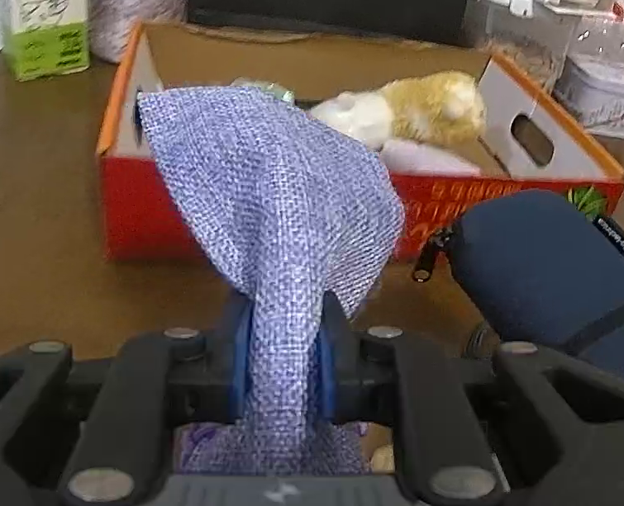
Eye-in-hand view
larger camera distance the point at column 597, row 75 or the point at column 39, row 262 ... The point at column 597, row 75.
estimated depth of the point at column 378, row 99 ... 17.9 inches.
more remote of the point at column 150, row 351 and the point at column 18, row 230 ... The point at column 18, row 230.
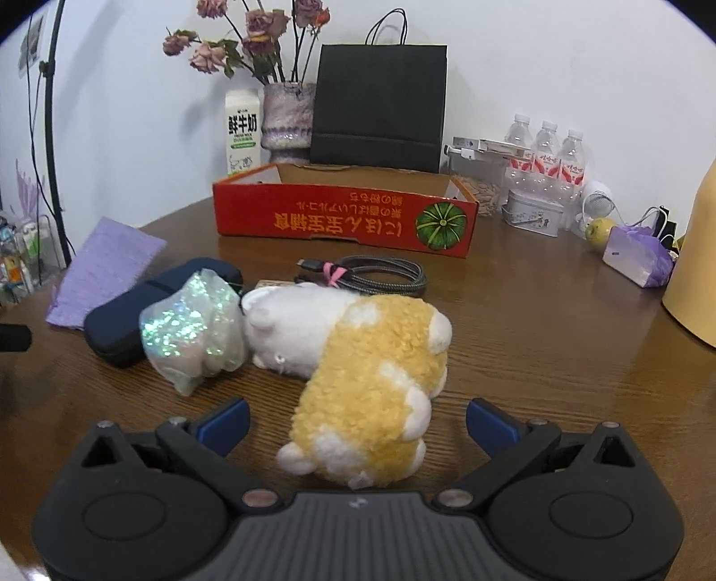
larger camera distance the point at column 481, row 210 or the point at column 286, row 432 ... The point at column 481, row 210.
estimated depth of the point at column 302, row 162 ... 25.0 inches.
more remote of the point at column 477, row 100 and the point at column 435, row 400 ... The point at column 477, row 100.
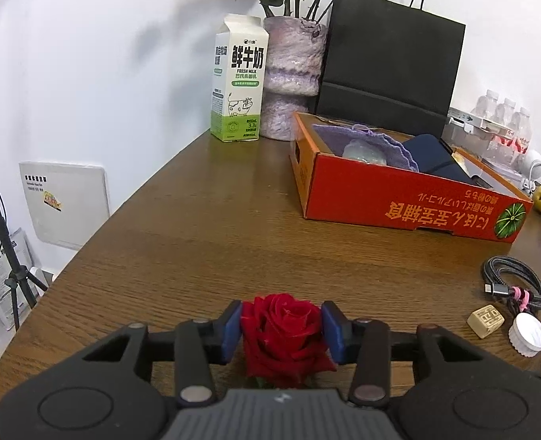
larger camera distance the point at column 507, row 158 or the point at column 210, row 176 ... The point at column 507, row 158.
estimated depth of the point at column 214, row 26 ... 22.0 inches.
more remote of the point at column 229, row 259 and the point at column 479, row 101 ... The point at column 479, row 101.
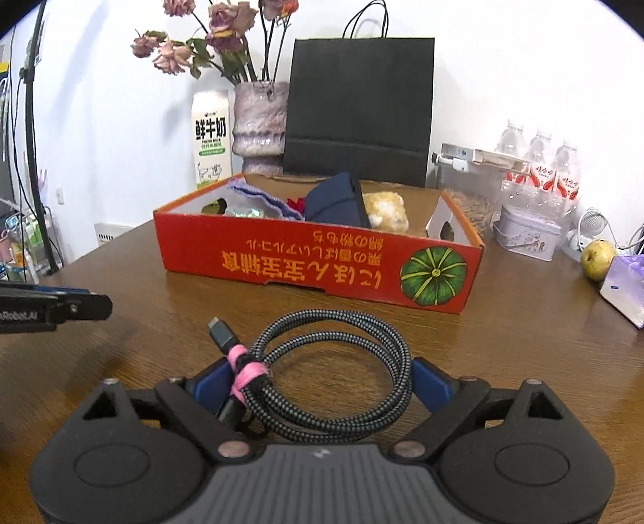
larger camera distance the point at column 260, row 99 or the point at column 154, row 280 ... The point at column 260, row 99.
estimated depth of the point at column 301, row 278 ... 11.0 inches.
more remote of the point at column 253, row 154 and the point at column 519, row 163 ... The point at column 253, row 154.
